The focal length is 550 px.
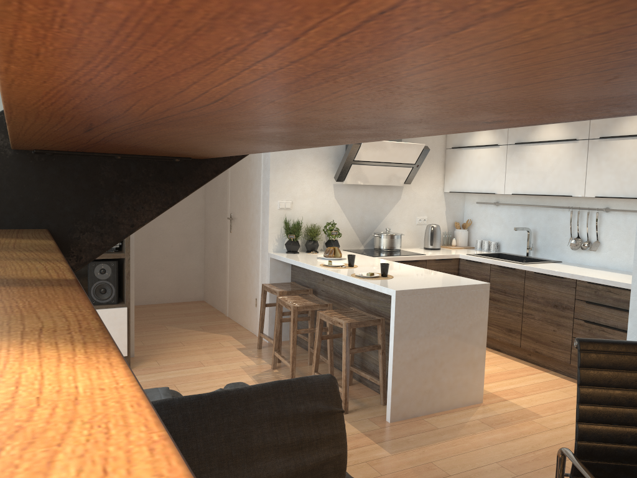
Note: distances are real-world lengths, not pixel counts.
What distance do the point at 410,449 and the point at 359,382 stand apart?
3.56 ft

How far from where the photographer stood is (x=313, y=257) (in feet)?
15.9

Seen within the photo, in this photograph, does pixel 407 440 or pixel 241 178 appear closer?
pixel 407 440

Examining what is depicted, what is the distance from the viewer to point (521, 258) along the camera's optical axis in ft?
17.6

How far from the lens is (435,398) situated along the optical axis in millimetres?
3649

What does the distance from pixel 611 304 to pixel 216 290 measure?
13.6 ft

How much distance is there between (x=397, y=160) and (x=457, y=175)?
0.86 meters

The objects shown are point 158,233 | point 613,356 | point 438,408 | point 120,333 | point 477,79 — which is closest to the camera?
point 477,79

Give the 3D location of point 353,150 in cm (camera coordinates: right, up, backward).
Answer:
(32, 81, -509)

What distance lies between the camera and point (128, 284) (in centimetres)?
424

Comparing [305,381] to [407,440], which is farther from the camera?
[407,440]

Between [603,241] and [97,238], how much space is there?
477 centimetres

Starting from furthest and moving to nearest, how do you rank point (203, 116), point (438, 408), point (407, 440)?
1. point (438, 408)
2. point (407, 440)
3. point (203, 116)

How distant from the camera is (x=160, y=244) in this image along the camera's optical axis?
6636mm

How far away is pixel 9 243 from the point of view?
26.9 inches

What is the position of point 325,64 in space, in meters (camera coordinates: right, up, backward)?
(0.00, 0.06, -0.20)

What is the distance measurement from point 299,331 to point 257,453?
9.16 feet

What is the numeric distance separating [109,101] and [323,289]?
4398 millimetres

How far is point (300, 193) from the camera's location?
5.24 metres

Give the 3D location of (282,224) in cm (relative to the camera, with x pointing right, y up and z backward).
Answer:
(-34, 14, -517)

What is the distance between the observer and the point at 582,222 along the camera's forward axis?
4.94 m

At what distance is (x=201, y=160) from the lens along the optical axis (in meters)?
1.00
